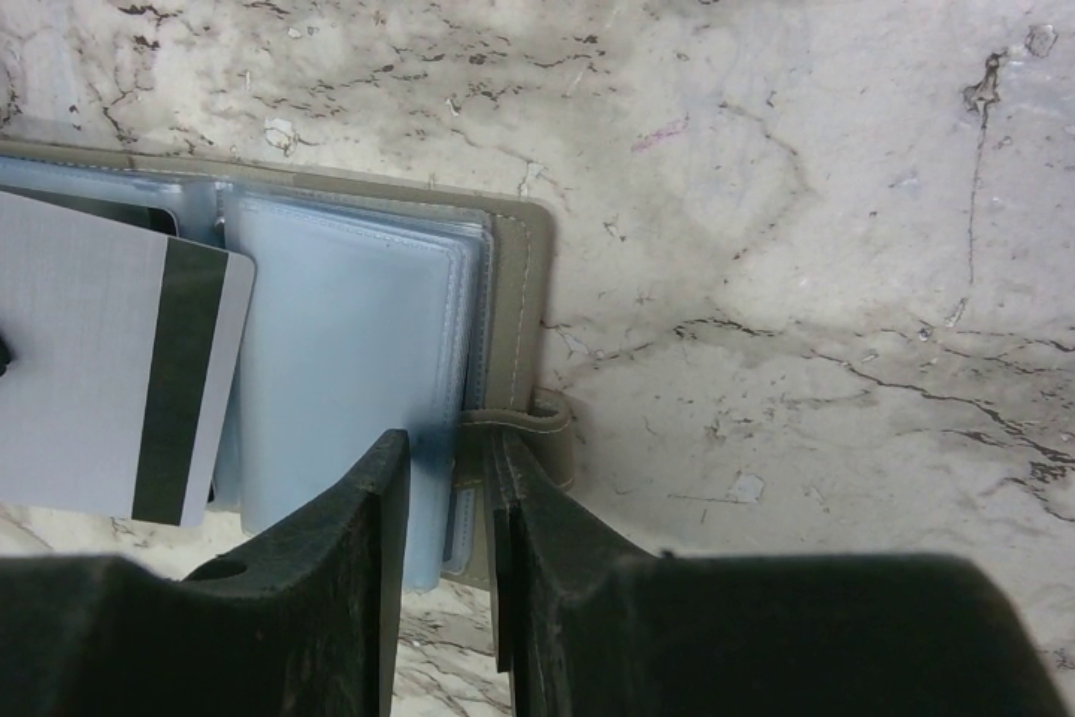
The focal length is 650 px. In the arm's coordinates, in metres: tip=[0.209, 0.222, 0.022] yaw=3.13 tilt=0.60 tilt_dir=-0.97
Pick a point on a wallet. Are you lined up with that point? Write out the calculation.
Wallet: at (391, 305)
Going straight down, the gripper lands at: (448, 442)
Offset right in the image ≈ -0.011 m
Offset up in the image ≈ 0.033 m
Image right, in the arm's axes = (cos(yaw), sin(yaw)) = (cos(3.13), sin(3.13)) = (-1.000, 0.012)
Image up, in the arm's axes = (-sin(yaw), cos(yaw)) = (-0.012, -1.000)
Move = offset right × image right + offset up × image up = -0.011 × (-1.000, 0.012) + 0.033 × (-0.012, -1.000) = (0.011, -0.033) m
New position = tip + move = (0.209, 0.222) + (0.011, -0.033) = (0.220, 0.189) m
Distance to move = √(0.011² + (-0.033)²) = 0.035 m
Lined up (within 0.02 m)? 0.035 ≥ 0.02, so no
